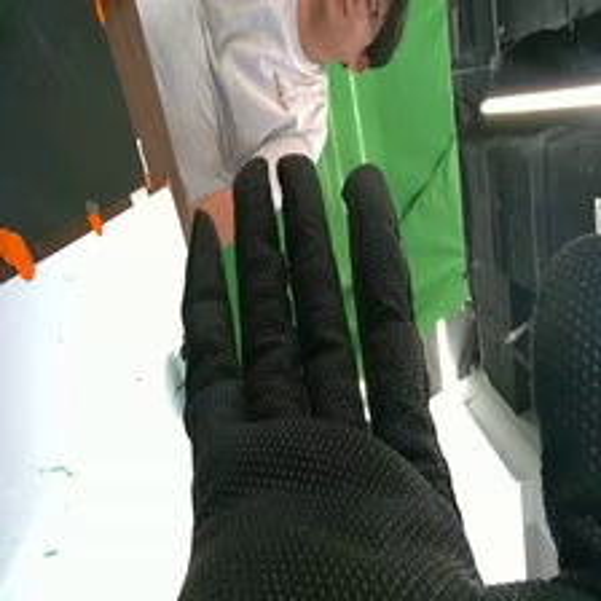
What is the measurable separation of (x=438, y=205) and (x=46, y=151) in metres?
1.48

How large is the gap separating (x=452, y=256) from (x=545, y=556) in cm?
198.4

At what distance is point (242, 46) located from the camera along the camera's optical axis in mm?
697

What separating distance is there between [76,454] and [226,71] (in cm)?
61.6

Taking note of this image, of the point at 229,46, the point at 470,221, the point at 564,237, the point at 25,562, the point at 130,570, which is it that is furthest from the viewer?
the point at 470,221

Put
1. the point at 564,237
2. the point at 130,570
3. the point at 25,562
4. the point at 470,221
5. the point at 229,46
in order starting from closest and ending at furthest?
the point at 25,562, the point at 130,570, the point at 229,46, the point at 564,237, the point at 470,221

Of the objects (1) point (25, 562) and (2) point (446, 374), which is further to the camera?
(2) point (446, 374)

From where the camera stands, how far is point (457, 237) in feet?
4.86

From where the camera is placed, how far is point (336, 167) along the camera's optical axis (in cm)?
133.0

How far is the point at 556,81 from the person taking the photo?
1787 mm

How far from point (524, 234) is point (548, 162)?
322mm

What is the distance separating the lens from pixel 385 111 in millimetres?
1316

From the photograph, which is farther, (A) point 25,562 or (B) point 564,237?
(B) point 564,237

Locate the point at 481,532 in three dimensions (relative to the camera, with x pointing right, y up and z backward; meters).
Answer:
(1.517, -1.118, -2.555)

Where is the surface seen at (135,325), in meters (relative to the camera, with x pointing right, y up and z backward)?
(-0.159, -0.014, -0.285)

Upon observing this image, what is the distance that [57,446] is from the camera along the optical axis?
0.18 m

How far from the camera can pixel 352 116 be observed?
1300 mm

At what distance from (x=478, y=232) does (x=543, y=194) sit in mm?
576

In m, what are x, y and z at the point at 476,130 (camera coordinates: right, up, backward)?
(1.326, 0.728, -2.306)

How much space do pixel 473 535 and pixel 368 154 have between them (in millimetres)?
2249

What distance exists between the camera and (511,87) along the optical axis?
203.9 centimetres

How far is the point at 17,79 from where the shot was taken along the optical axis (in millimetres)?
205

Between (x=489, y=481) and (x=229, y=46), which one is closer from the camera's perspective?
(x=229, y=46)
